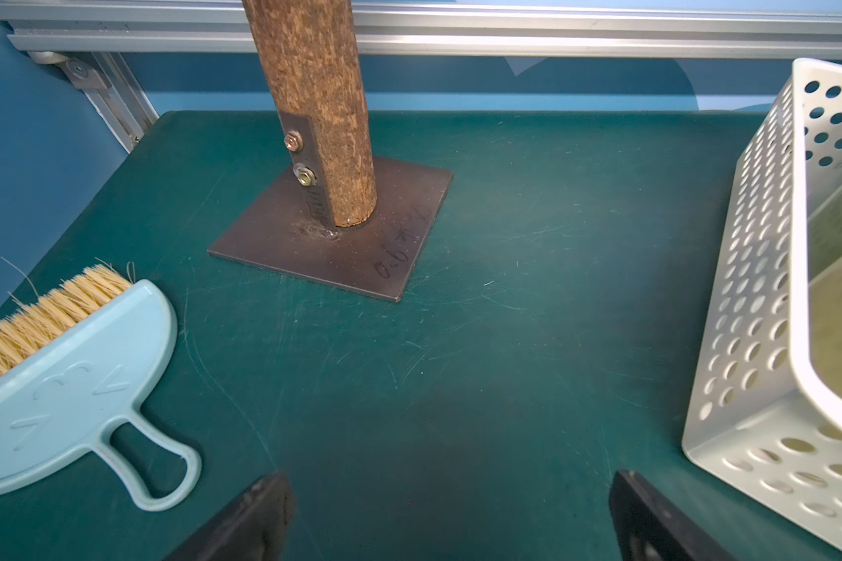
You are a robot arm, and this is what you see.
The left/right gap between the gripper fingers and the white basket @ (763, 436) measures 11.8 cm to the right.
For the fingertips to be even with the white basket, the arm must advance 2.6 cm.
